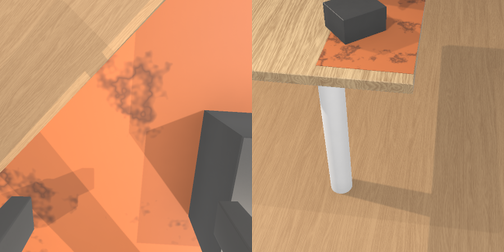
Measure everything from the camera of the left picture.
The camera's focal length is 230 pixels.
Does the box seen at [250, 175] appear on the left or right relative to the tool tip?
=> Right
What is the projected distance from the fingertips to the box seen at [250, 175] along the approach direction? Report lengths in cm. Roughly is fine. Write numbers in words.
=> Three centimetres
